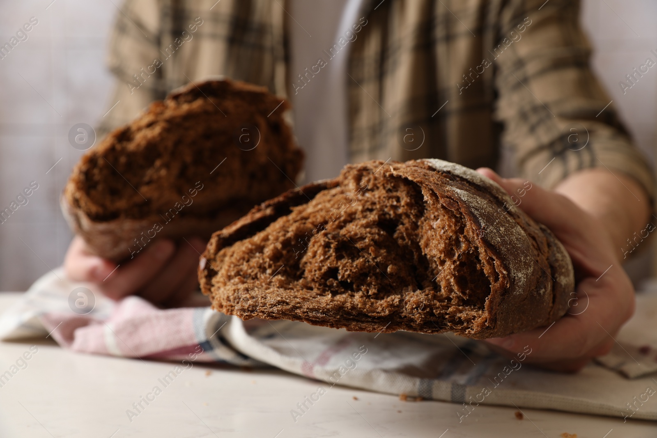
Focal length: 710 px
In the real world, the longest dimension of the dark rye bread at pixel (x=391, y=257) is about 7.3 inches.
